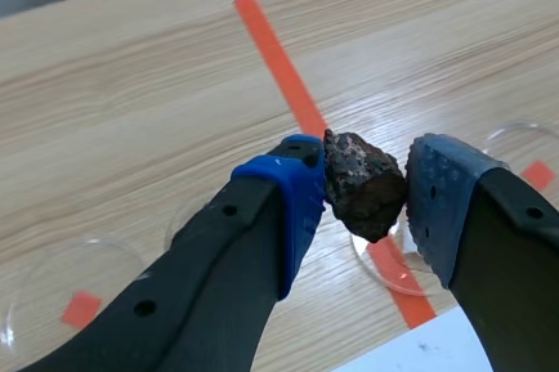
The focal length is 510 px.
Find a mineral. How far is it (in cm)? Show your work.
Position in the image: (365, 183)
Opposite edges: (364, 139), (368, 240)
Size in the image = sqrt((368 - 364)^2 + (240 - 139)^2) = 101 px
Real size ≈ 2.9 cm
Depth = focal length * real size / size in the image = 510 * 2.9 / 101 = 14.6 cm
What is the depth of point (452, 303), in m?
0.328
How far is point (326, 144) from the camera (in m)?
0.144
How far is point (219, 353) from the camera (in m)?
0.089
